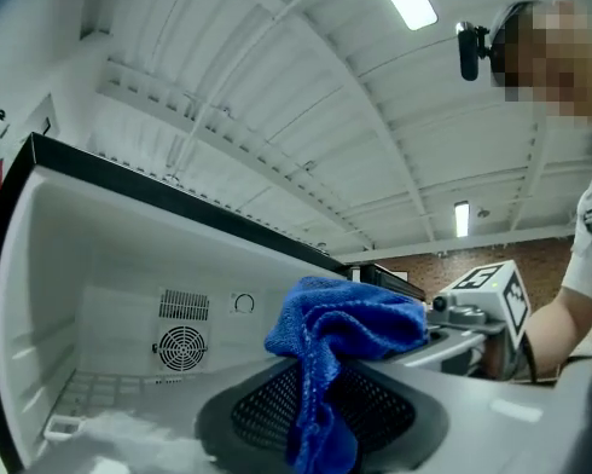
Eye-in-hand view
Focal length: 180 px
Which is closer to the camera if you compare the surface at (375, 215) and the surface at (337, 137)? the surface at (337, 137)
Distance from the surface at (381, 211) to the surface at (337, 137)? about 5.4 feet
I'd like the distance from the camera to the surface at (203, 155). about 7.7 feet
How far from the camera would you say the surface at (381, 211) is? about 9.9 feet
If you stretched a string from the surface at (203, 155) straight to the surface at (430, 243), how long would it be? about 14.4 feet
